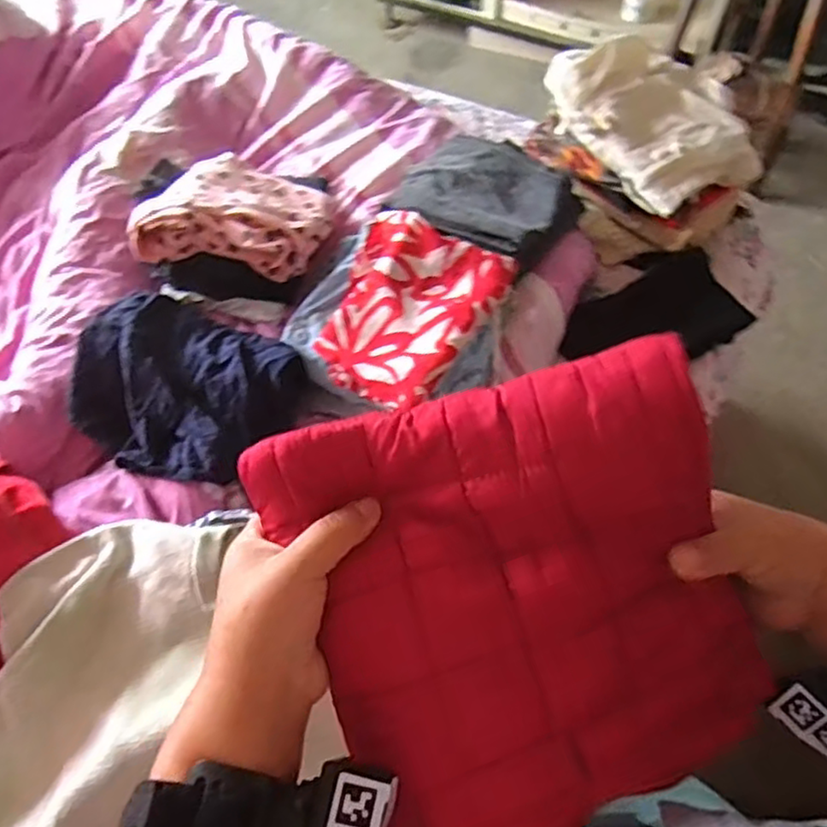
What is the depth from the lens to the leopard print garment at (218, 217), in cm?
86.2
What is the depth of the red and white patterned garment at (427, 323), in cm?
77.4
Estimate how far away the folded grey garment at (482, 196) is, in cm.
89.9
